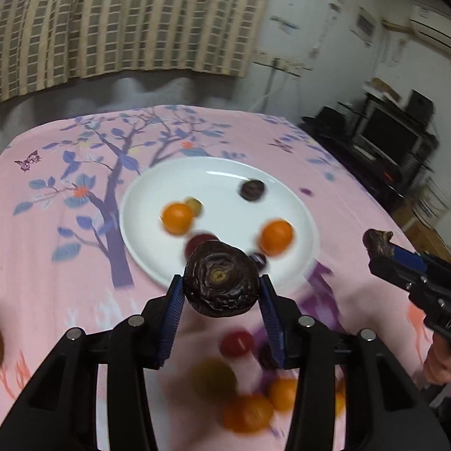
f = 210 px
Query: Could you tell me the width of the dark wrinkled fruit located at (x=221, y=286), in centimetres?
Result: 4.2cm or so.
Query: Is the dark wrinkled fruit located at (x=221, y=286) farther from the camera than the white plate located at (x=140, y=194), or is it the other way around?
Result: The white plate, by depth.
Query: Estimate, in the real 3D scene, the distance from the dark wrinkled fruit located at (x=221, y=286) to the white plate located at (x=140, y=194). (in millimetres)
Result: My estimate is 208mm.
